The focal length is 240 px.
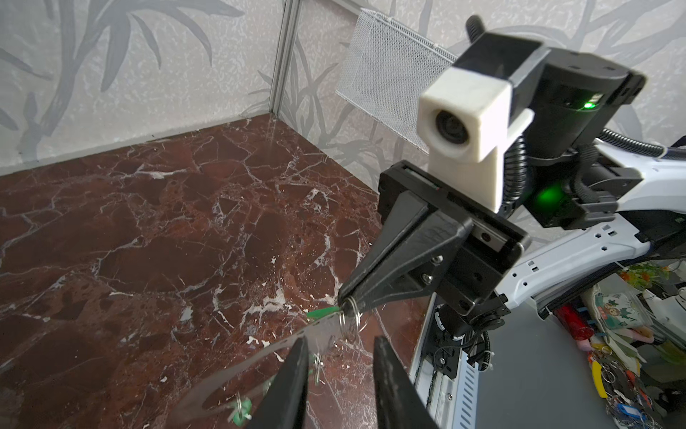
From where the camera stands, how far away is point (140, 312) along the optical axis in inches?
13.28

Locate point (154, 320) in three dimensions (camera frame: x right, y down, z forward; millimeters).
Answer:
(-264, 141, 338)

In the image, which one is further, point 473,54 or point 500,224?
point 500,224

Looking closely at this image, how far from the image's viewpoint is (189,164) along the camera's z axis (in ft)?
1.785

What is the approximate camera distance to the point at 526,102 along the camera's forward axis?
109 mm

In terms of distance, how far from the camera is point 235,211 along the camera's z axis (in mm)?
509

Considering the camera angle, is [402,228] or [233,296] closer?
[402,228]

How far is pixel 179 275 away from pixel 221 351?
13.5cm

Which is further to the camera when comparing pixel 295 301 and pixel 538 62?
pixel 295 301

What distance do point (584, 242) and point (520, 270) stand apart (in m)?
0.091

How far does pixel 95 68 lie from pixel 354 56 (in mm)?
528

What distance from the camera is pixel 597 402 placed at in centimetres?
53.5

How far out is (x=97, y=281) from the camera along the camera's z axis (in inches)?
13.46

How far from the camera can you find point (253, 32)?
0.662 m

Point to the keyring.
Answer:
(316, 331)

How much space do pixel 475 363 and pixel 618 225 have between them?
0.327m

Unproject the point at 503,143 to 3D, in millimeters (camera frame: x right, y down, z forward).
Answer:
(76, -30, 112)

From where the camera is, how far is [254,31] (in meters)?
0.664
